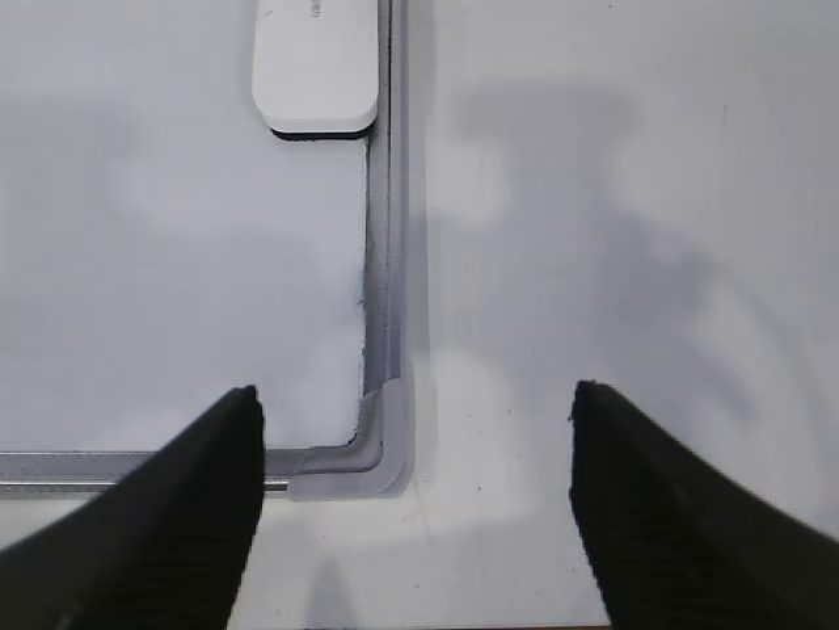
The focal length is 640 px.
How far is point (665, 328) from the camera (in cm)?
31.1
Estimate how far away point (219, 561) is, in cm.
9.7
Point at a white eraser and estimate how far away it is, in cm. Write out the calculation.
Location: (316, 46)
Edge pixels: (253, 69), (378, 69)
Size in pixels = 378 − 253 = 125 px
Actual size ≈ 6.1 cm
Distance from the camera = focal length × actual size ÷ size in pixels = 640 × 6.1 ÷ 125 = 31.2 cm
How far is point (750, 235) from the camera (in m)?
0.332
